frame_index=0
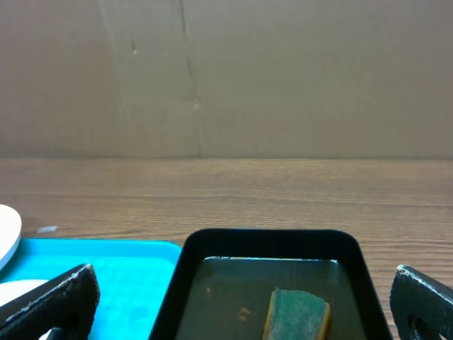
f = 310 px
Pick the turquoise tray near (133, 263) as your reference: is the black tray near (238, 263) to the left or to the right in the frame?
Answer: right
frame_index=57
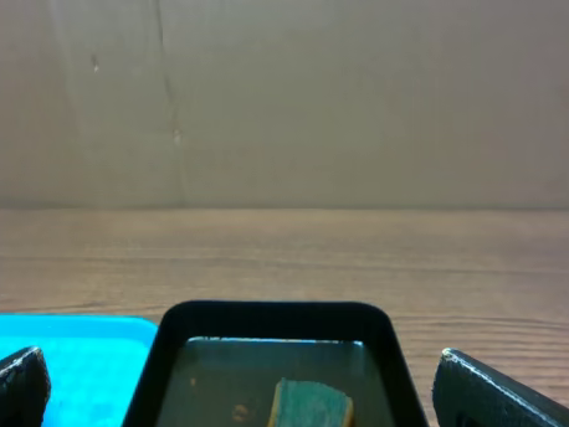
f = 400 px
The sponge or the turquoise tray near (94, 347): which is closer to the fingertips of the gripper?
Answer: the sponge
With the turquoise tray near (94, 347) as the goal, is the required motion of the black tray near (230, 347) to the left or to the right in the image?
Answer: left
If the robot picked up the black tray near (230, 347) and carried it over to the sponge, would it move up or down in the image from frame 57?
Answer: down
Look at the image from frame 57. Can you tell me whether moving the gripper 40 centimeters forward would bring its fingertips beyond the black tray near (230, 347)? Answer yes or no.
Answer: yes
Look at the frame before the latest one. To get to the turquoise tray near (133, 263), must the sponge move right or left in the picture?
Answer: left
